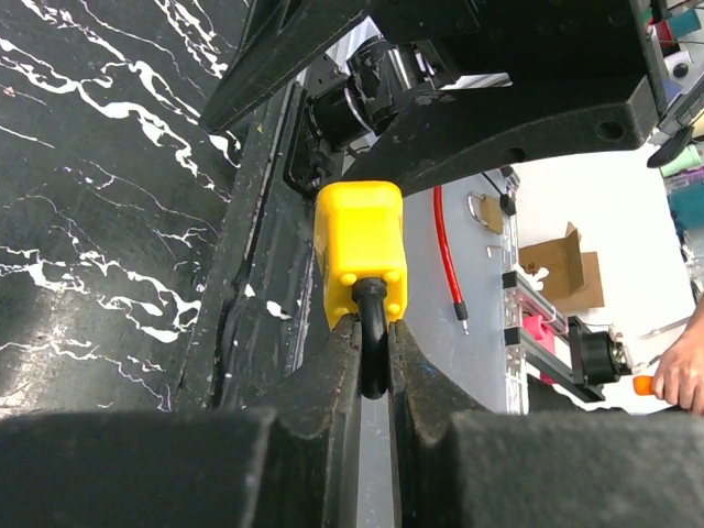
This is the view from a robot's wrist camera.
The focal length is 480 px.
Q: What is the distance between the camera and point (x=155, y=306)? Measure in inches. Return JSON.
A: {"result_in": 13.6}
Q: From the camera's point of view, how much farther is point (x=264, y=326) than point (x=44, y=110)? Measure in inches. Return JSON.
A: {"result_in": 3.7}
Q: Has point (x=63, y=135) got more than 20 inches of space between it and the camera? Return JSON.
A: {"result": false}
Q: Which has the lower depth value, point (x=427, y=187) or point (x=149, y=310)? Return JSON.
A: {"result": "point (x=427, y=187)"}
Q: Range to point (x=134, y=275)? Measure in inches. Return JSON.
A: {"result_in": 13.3}
Q: Any idea how far point (x=134, y=275) is from point (x=149, y=310)? Measure in inches. Return JSON.
A: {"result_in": 1.0}
